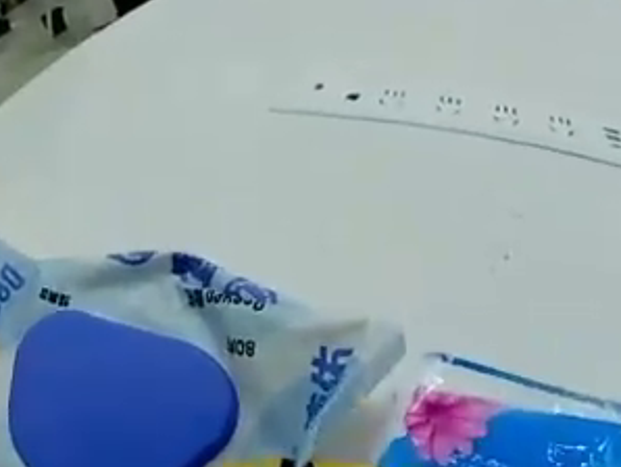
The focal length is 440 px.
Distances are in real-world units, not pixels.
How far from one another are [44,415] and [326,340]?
0.112 m

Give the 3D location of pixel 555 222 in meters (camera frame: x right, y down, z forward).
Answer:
(0.128, -0.008, 0.206)

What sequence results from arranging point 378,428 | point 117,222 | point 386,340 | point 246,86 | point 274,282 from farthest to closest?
1. point 246,86
2. point 117,222
3. point 274,282
4. point 378,428
5. point 386,340

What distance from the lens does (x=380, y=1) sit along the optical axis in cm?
49.4

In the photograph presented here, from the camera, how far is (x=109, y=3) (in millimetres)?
3488

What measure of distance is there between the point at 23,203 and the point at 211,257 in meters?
0.190

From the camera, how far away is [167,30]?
527 millimetres

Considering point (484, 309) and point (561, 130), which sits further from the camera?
point (561, 130)

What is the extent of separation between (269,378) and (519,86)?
0.986ft

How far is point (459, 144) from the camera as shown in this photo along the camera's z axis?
260 millimetres

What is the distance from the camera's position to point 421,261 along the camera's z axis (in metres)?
0.200

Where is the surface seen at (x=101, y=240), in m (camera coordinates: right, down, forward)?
(-0.124, 0.003, 0.242)

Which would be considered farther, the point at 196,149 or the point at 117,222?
the point at 196,149

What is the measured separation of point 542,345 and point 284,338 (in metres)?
0.109

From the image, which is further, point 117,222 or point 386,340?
point 117,222

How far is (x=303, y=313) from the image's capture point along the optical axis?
0.135 metres

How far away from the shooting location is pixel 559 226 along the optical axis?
0.203 meters

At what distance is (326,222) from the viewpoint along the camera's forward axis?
22.6 centimetres

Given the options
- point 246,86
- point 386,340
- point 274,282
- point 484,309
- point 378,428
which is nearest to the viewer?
point 386,340

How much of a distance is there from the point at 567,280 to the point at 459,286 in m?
0.055

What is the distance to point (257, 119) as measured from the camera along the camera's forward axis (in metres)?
0.311

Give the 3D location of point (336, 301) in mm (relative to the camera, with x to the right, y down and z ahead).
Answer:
(11, 29, 190)

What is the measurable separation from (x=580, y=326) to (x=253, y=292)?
0.139 m
